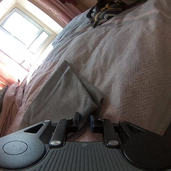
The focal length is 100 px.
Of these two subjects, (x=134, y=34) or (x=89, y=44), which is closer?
(x=134, y=34)

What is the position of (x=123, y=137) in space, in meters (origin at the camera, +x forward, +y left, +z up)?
(0.068, -0.032, -0.042)

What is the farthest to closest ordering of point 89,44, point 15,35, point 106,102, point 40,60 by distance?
point 15,35 → point 40,60 → point 89,44 → point 106,102

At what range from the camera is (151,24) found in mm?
141

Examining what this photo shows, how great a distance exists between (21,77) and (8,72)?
0.973ft

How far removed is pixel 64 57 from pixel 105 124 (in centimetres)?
37.0

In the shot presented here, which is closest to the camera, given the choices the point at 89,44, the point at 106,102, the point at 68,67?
the point at 106,102

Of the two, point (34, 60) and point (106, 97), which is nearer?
point (106, 97)

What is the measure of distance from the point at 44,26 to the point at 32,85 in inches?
87.92

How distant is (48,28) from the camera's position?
6.965 feet

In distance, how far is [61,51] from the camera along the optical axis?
0.576m

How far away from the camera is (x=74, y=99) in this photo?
17.4 centimetres

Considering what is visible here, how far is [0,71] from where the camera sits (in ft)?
4.324

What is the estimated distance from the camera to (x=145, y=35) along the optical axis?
0.140 metres

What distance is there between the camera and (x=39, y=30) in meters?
2.086

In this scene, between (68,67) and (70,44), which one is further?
(70,44)

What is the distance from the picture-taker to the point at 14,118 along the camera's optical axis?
0.651 m

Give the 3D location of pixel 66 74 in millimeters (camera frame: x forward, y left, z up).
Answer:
(236, 47, 26)

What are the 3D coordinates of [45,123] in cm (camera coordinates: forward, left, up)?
(8.1, 3.7, -3.5)

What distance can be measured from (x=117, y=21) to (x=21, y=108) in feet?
2.587

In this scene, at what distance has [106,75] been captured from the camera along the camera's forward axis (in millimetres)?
181

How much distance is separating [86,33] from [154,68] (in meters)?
0.356

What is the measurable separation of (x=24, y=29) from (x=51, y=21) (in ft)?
2.768
